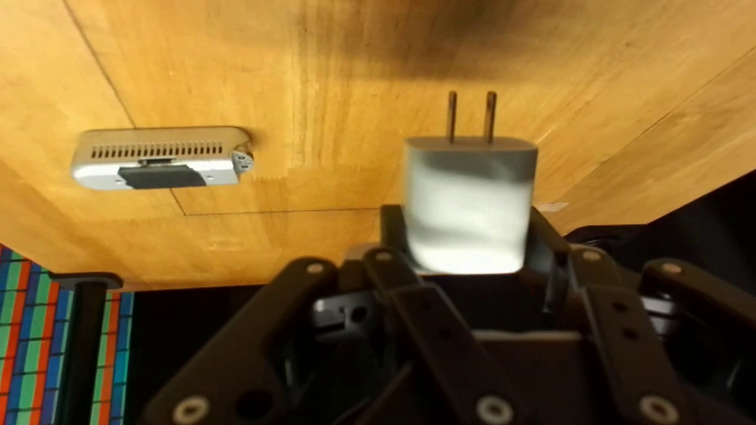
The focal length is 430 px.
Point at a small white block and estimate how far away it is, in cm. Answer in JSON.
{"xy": [472, 189], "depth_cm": 13.9}
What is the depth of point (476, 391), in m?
0.070
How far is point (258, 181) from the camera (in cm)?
29.3
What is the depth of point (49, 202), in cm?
29.2
